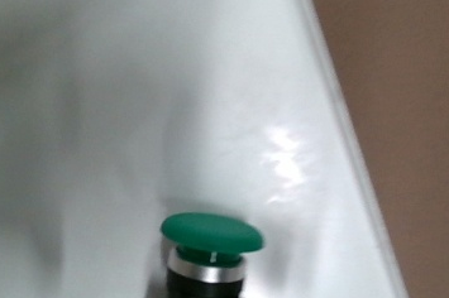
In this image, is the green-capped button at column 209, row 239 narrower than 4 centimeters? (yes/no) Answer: Yes.
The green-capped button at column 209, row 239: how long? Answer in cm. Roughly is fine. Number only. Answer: 4
